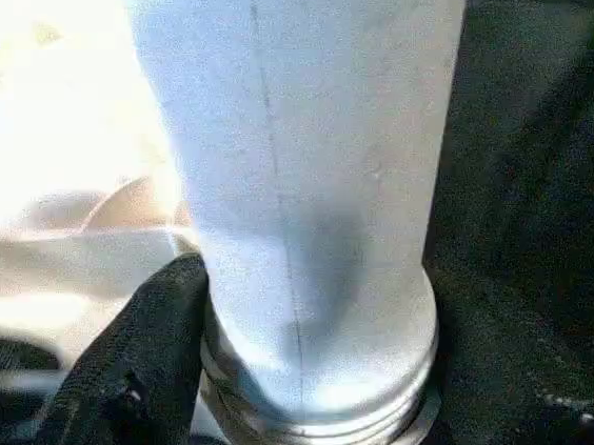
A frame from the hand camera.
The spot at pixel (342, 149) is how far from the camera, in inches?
2.1 inches
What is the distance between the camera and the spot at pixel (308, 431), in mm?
80 millimeters
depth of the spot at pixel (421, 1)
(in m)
0.046 meters
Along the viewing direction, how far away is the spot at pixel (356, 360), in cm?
7.5 centimeters
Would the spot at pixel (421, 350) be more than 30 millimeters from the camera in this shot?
yes
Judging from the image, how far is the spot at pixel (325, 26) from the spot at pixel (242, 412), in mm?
72 millimeters
